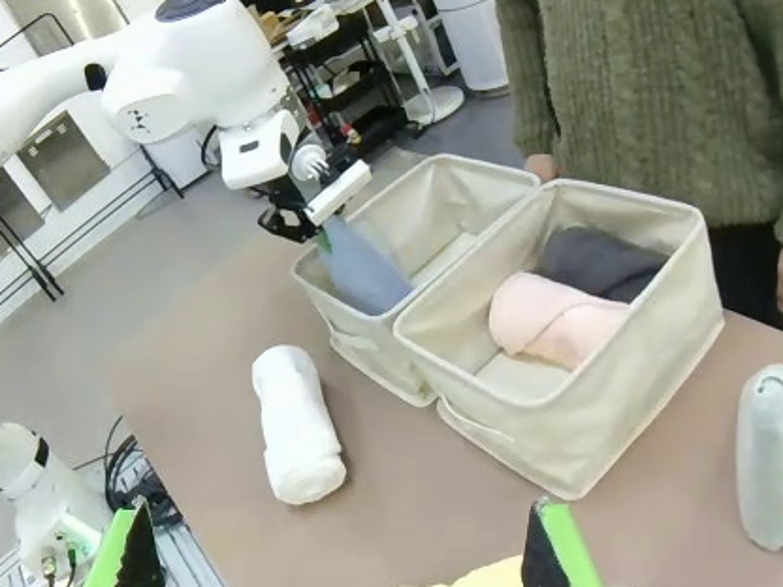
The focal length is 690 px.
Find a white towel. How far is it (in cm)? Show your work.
Position in the image: (307, 471)
Opposite edges: (263, 431), (328, 416)
Size in the image = sqrt((328 - 263)^2 + (431 - 416)^2) = 67 px
True size: about 7.5 cm
Distance from the camera = focal length * true size / size in the image = 690 * 7.5 / 67 = 77.2 cm
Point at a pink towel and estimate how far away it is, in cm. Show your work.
Position in the image: (541, 318)
Opposite edges: (542, 359), (566, 285)
Size in the image = sqrt((566 - 542)^2 + (359 - 285)^2) = 78 px
True size: about 8.4 cm
Distance from the camera = focal length * true size / size in the image = 690 * 8.4 / 78 = 74.3 cm
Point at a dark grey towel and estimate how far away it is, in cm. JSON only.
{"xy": [591, 262], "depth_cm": 70.1}
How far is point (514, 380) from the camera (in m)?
0.748
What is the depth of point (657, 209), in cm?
63.8
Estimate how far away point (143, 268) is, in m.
3.690
